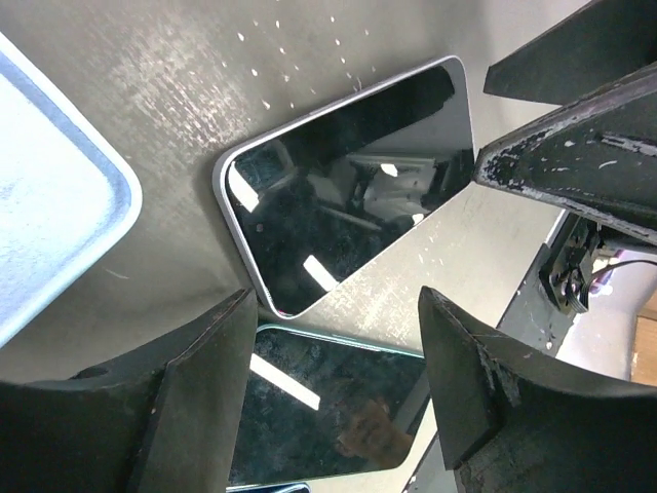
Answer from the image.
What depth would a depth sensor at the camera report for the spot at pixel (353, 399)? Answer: roughly 199mm
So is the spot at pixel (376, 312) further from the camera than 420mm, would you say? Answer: no
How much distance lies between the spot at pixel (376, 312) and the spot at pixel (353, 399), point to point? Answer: roughly 44mm
